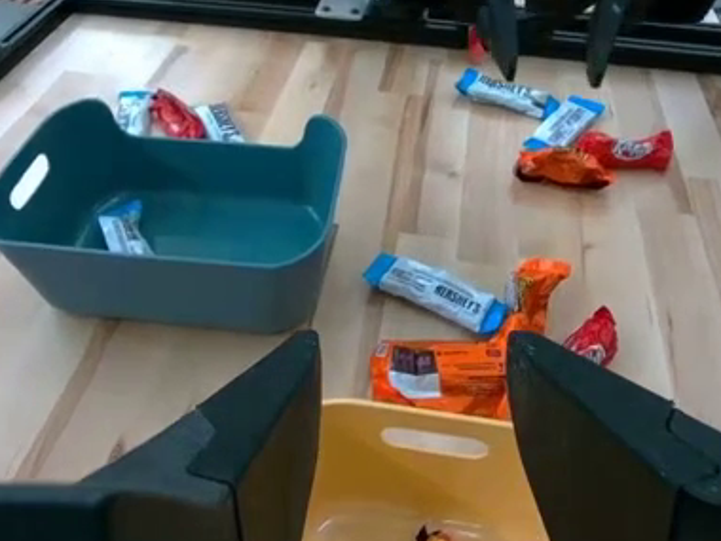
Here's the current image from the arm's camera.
Relative to the red candy at (623, 154), which way is the yellow basket at (420, 467) in the photo: right or left?
=> left
To bring the red candy at (623, 154) to the teal basket at (238, 198), is the motion to the right or to the left in the image?
=> left
In the image, does the yellow basket at (420, 467) appear up or down from the red candy at (623, 154)?
=> down
In camera depth, does carrying the yellow basket at (420, 467) to the teal basket at (238, 198) take it farther from the lens or closer to the lens?
=> farther
Would you say the yellow basket at (420, 467) is closer to the viewer than the red candy at (623, 154), or farther from the viewer?
=> closer
Take the teal basket at (238, 198) as the reference point: in the frame, is the yellow basket at (420, 467) up or down from it?
=> down
